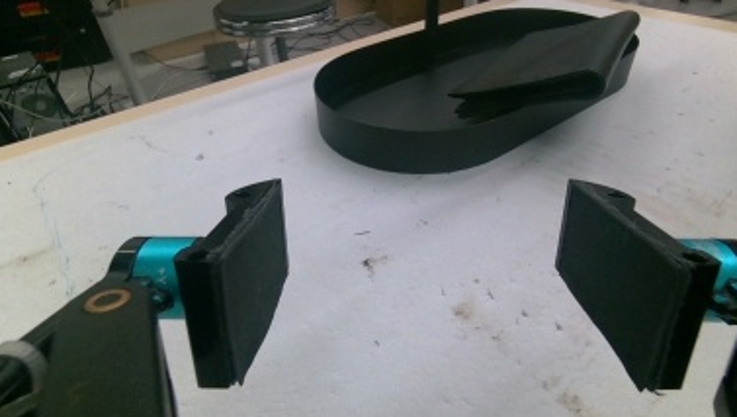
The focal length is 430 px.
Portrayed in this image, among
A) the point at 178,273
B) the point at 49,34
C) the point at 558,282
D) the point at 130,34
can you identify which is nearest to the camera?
the point at 178,273

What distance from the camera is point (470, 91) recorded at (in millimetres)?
273

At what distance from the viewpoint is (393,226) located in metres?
0.23

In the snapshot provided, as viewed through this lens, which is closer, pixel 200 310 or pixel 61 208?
pixel 200 310

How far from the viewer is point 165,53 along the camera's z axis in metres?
2.21

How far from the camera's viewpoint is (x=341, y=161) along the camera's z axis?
27.8 cm

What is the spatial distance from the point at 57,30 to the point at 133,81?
94.6 cm

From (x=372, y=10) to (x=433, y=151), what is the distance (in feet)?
9.05

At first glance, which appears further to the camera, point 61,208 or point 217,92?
point 217,92

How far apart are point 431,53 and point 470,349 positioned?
0.950ft

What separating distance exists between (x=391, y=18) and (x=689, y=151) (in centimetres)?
247.8

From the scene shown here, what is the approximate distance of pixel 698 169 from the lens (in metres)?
0.25

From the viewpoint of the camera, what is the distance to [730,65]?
1.183 ft

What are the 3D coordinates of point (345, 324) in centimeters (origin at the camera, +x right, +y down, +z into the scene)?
(-1.0, 4.9, 18.1)

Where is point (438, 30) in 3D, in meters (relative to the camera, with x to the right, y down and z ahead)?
(0.066, -0.167, 0.393)

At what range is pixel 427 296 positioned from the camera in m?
0.19

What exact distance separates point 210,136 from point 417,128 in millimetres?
152

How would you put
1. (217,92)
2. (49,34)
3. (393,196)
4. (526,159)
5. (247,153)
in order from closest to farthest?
1. (393,196)
2. (526,159)
3. (247,153)
4. (217,92)
5. (49,34)

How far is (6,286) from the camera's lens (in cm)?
21.1

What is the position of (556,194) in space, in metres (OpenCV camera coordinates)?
(0.107, -0.008, 0.237)

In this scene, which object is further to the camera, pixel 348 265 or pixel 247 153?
pixel 247 153

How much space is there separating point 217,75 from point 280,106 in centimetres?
187.7

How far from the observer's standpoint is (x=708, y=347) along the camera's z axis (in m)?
0.16
